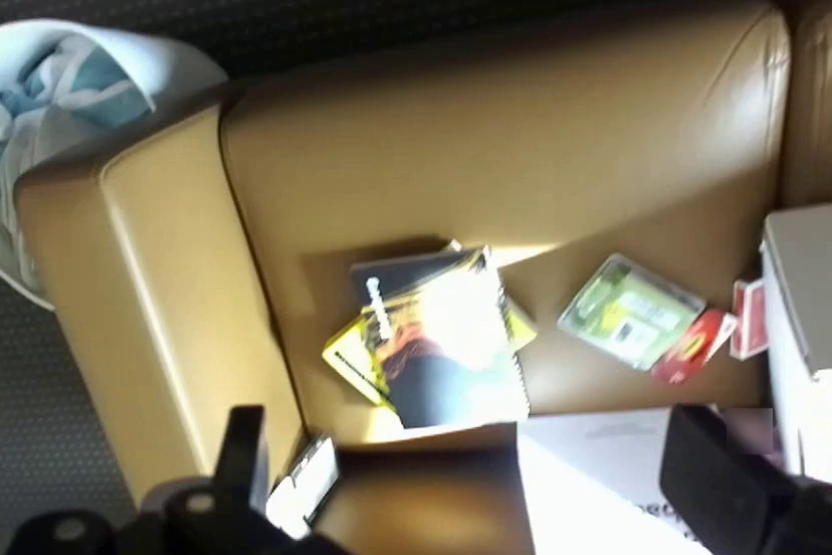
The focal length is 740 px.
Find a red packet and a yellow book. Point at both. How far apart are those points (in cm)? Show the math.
Red packet: pixel (693, 346), depth ≈ 78.9 cm
Yellow book: pixel (352, 359), depth ≈ 87.8 cm
Offset in the image plane ≈ 36.4 cm
Depth offset = 87.8 − 78.9 = 8.9 cm
Total distance = √(offset in the image plane² + depth offset²) = √(36.4² + 8.9²) = 37.5 cm
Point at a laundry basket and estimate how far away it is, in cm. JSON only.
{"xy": [179, 74], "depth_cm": 102.2}
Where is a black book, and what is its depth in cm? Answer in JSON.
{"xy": [444, 353], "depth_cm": 82.0}
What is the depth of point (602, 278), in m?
0.78
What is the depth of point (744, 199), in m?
0.73
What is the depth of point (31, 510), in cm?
170.1
